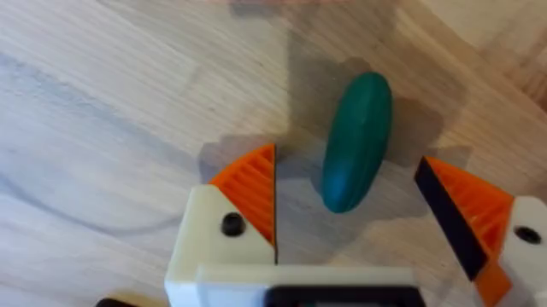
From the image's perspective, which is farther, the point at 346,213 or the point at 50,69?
the point at 346,213

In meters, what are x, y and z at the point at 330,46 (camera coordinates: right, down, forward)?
(0.033, -0.061, 0.172)

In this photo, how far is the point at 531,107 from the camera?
0.20 m

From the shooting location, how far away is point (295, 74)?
17.8 centimetres

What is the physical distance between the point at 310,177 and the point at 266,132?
0.146 ft

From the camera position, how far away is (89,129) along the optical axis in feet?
0.60

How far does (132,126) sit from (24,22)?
0.07 metres

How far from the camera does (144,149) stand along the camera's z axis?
0.628 ft

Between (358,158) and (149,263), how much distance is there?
171mm

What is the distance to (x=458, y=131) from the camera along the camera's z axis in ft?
0.66

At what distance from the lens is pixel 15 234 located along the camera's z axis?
0.21m

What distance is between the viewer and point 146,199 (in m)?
0.21

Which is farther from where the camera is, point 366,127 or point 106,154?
point 106,154

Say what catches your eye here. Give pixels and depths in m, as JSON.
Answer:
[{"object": "vegetable", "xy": [356, 141], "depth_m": 0.167}, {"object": "tabletop", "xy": [112, 112], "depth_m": 0.180}]

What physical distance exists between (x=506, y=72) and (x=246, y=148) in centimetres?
16.3

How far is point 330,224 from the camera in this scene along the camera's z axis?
227 mm

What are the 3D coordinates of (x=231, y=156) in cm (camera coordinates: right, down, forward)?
(-2.5, 0.0, 19.7)

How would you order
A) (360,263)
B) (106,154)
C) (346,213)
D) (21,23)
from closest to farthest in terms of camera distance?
(21,23), (106,154), (346,213), (360,263)
